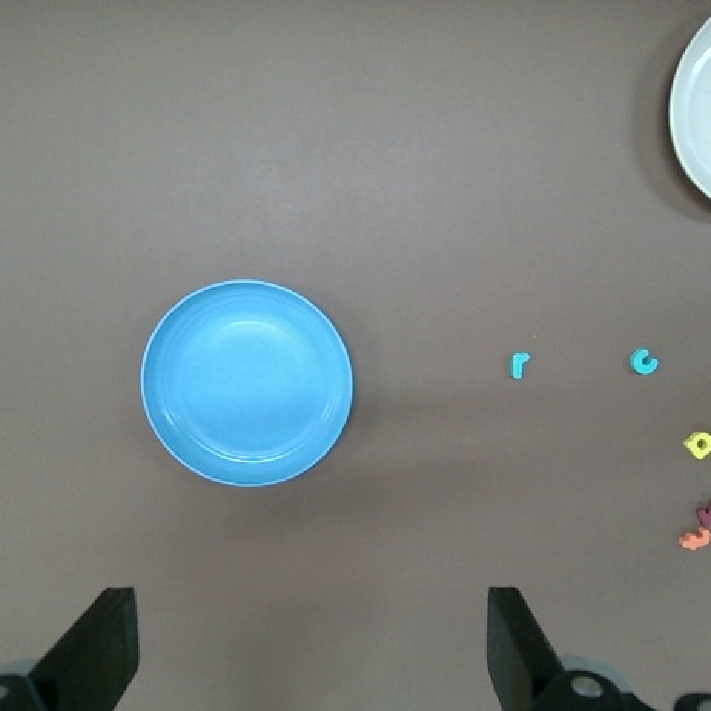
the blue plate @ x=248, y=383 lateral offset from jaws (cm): left 9.1
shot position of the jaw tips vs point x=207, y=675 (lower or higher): higher
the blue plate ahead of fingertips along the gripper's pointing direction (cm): 41.4
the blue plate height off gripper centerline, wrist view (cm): up 1.8
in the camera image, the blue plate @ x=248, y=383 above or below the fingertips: above
